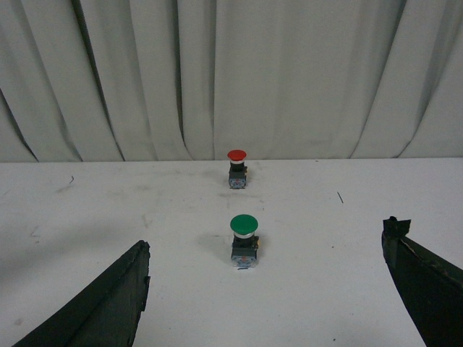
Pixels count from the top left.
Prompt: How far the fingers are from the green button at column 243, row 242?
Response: About 306 millimetres

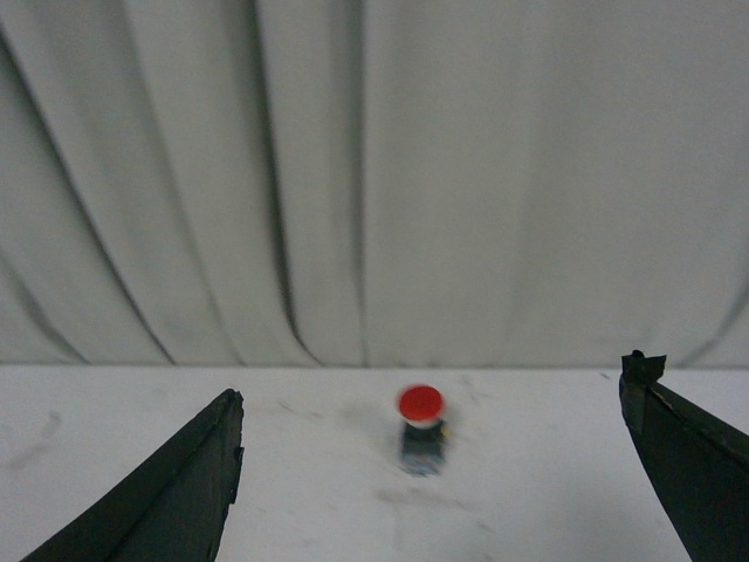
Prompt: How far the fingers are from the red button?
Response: About 281 millimetres

